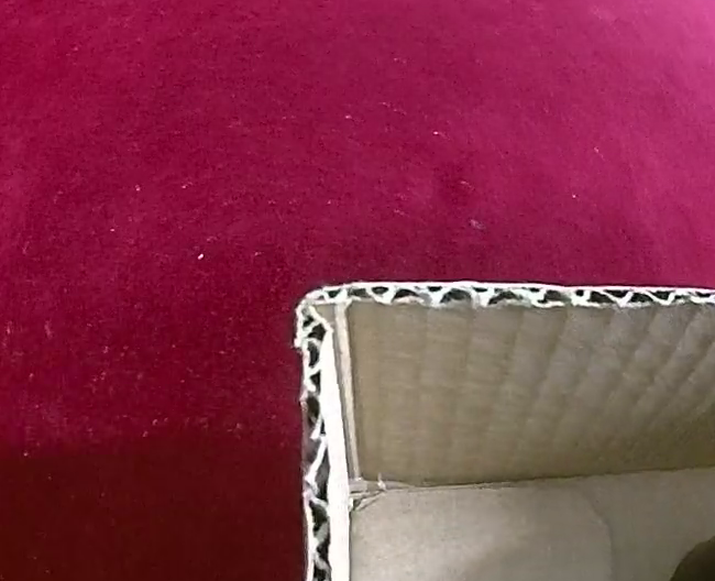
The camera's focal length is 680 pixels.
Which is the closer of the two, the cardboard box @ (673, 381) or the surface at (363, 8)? The cardboard box @ (673, 381).
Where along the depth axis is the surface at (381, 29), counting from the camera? Roughly 0.231 m.
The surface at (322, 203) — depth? Roughly 0.192 m.
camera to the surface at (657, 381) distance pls Roughly 0.117 m.
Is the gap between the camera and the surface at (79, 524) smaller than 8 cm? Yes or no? No.
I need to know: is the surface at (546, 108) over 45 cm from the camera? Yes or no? No.
